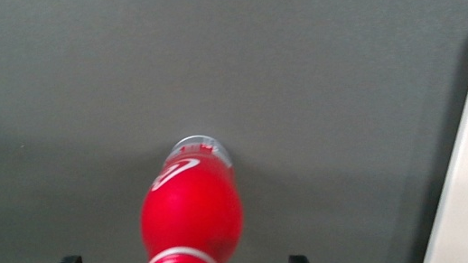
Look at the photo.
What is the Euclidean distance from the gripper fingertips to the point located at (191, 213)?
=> Estimated at 0.9 inches.
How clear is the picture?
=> It is rather soft and grainy, with dim, muted lighting.
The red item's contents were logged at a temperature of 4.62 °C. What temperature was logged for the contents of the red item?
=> 4.62 °C
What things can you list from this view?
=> A red bottle, a grey surface, a pale edge strip and small dark tips
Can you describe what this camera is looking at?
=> A bottle with a glossy red body and white markings sits near the bottom of the view against a plain dark grey surface. A pale strip runs along the right edge, and small dark tips poke in at the bottom.
